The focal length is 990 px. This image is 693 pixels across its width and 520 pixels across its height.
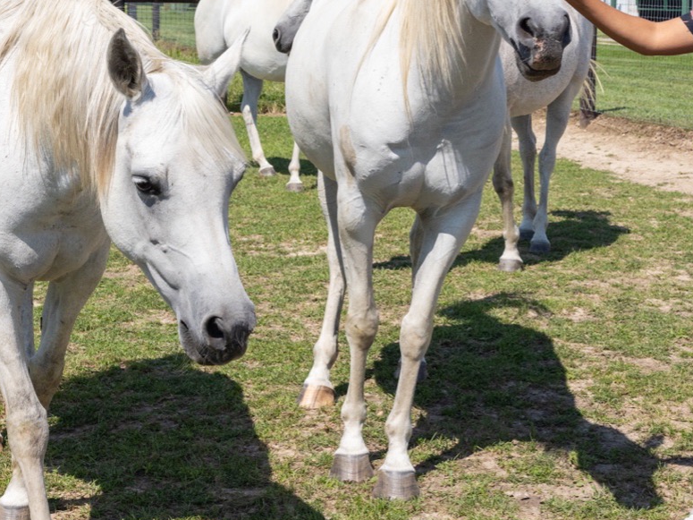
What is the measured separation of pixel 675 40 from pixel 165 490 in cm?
227

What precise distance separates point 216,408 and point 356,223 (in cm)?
115

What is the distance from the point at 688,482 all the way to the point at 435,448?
952 millimetres

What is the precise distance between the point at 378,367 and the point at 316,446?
0.97m

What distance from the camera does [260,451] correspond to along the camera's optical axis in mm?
3824

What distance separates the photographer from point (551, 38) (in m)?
2.62

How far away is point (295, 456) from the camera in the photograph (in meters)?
3.80

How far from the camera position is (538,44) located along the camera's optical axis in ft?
8.63

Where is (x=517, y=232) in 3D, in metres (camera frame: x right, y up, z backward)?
(1.15, 0.19, -6.62)

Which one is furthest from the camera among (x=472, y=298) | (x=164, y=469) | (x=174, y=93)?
(x=472, y=298)

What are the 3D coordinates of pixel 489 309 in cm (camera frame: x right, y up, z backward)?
(81, -28, -557)

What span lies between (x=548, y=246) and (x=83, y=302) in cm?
418

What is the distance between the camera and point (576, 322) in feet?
17.4

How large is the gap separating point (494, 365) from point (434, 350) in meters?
0.37

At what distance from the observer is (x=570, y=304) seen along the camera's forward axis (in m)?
5.61

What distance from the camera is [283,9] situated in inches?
375

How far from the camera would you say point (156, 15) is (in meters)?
19.5

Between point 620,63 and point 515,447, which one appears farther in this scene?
point 620,63

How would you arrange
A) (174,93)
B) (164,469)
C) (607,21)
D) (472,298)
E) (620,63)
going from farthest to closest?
1. (620,63)
2. (472,298)
3. (164,469)
4. (607,21)
5. (174,93)

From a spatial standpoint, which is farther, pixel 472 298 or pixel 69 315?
pixel 472 298

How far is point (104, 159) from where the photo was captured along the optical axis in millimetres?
2515

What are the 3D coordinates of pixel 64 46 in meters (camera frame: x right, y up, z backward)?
(-0.72, 0.55, -2.62)
